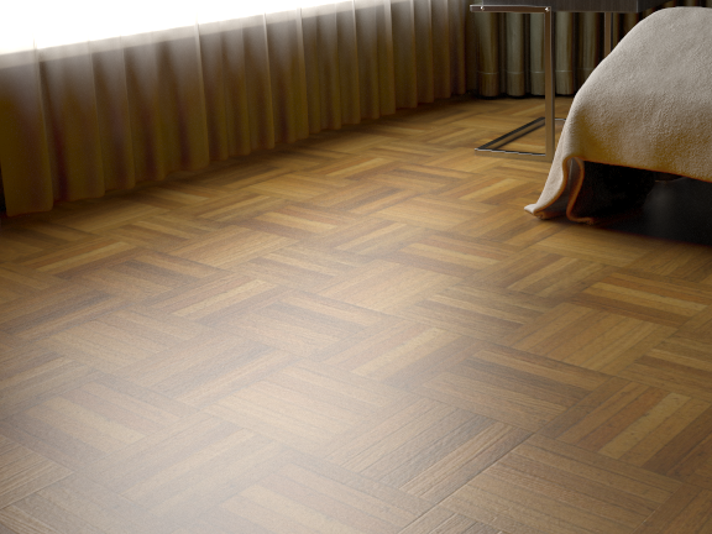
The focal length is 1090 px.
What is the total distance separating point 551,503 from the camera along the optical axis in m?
1.59

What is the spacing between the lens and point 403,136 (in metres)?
3.90

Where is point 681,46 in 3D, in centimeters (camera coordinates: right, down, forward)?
(82, -56, 269)

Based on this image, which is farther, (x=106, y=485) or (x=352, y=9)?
(x=352, y=9)

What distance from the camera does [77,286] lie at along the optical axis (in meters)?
2.59

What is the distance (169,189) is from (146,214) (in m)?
0.26

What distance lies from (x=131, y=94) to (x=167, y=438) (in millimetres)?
1644

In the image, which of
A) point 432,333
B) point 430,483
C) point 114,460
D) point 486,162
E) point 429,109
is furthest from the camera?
point 429,109

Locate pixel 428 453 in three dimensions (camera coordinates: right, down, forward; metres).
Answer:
(0.11, 0.29, 1.75)

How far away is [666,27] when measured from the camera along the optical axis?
110 inches

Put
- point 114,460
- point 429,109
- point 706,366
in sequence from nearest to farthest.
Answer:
1. point 114,460
2. point 706,366
3. point 429,109

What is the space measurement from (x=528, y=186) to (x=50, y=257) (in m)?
1.36

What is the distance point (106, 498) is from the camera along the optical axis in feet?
5.52

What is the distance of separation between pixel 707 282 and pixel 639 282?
0.15 meters

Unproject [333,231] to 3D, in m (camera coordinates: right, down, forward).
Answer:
(-0.06, -0.09, 2.87)

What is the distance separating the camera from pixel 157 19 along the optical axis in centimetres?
326

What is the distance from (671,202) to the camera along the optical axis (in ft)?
9.71

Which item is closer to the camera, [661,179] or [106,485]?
[106,485]

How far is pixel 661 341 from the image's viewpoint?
2096 millimetres

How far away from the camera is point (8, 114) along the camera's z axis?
294 centimetres

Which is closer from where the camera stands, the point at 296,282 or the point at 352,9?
the point at 296,282

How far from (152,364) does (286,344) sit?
0.85 ft

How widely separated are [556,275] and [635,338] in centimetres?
38
